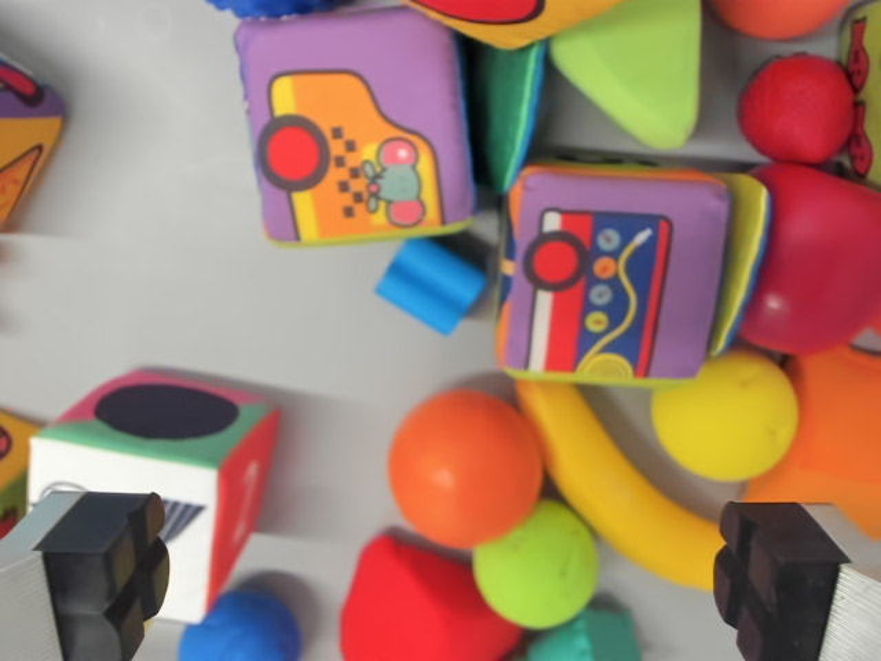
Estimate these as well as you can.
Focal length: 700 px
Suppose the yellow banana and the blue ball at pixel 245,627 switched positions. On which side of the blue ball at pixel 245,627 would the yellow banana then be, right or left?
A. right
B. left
B

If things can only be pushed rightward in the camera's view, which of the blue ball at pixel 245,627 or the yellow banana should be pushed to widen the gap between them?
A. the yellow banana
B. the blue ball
A

